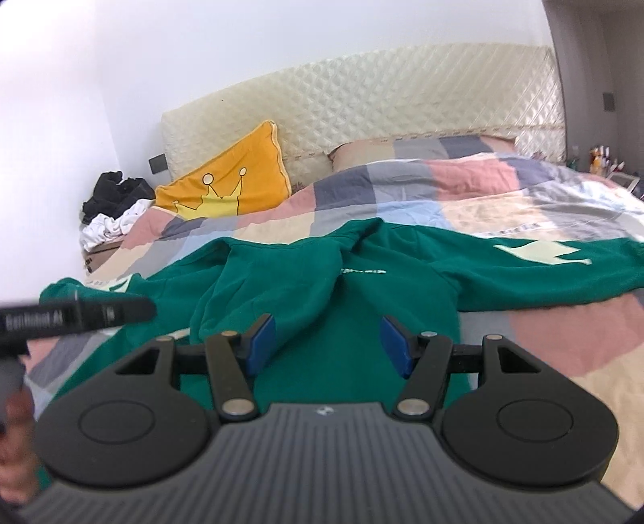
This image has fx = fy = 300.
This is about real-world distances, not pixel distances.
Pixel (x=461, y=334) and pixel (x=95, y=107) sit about 188.5 cm from each other.
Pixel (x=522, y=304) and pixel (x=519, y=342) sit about 6.7 cm from each other.
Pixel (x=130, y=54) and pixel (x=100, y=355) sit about 160.4 cm from each other.
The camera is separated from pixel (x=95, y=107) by 113.3 cm.
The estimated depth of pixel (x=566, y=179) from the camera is 64.8 cm.
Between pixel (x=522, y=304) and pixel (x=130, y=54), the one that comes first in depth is pixel (x=522, y=304).
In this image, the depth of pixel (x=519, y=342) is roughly 29.3 cm.
